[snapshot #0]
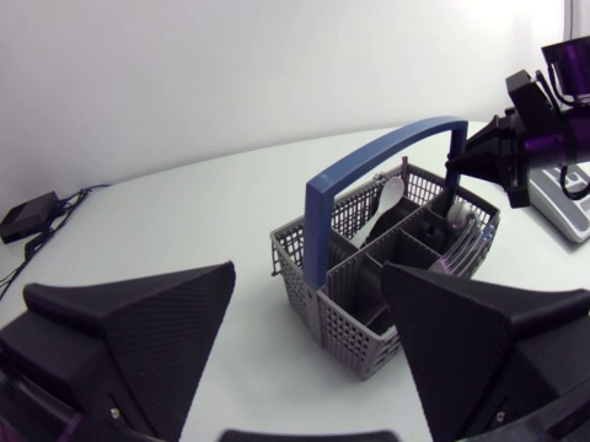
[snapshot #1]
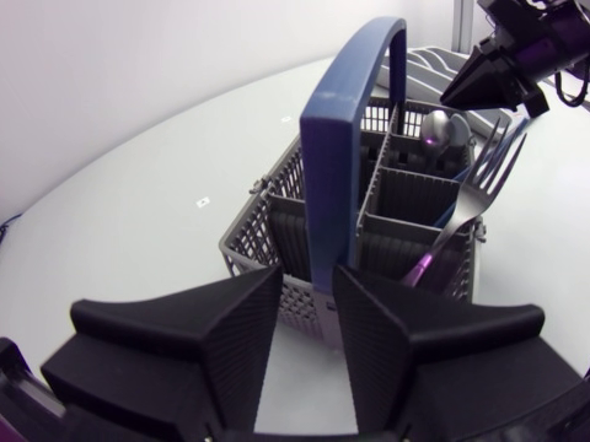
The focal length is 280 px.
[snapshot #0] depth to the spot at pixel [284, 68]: 23.6 inches.
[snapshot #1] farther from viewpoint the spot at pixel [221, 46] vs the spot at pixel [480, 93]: The spot at pixel [221, 46].
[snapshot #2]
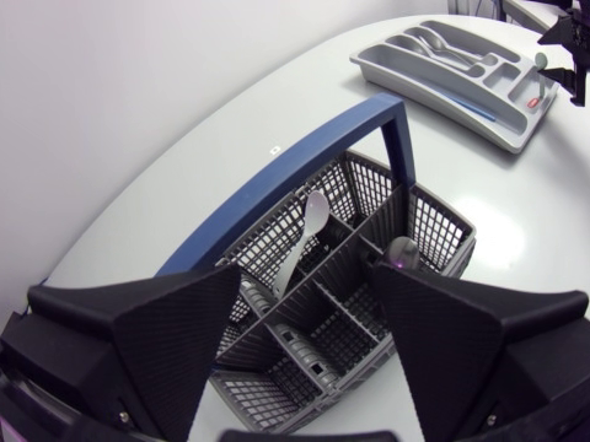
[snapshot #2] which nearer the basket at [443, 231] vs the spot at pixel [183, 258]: The spot at pixel [183, 258].
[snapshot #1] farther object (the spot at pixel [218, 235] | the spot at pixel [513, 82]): The spot at pixel [218, 235].
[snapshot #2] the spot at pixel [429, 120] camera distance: 15.5 inches.
